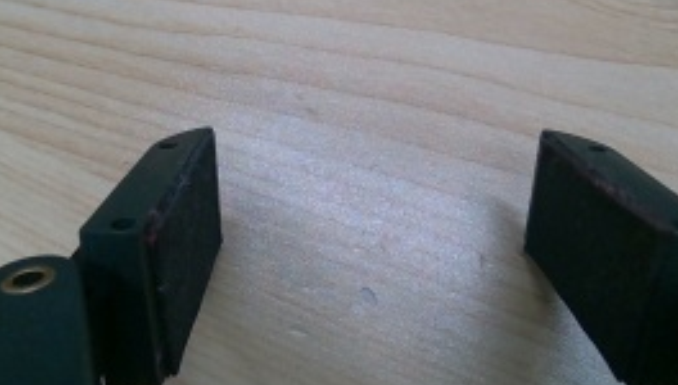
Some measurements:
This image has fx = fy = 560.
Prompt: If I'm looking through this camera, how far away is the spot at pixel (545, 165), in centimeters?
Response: 8.8

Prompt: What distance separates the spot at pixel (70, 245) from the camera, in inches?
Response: 4.1

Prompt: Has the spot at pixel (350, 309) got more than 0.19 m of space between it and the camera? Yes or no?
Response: no

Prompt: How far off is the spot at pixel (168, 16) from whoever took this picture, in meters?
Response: 0.128

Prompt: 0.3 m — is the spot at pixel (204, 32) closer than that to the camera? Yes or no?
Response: yes

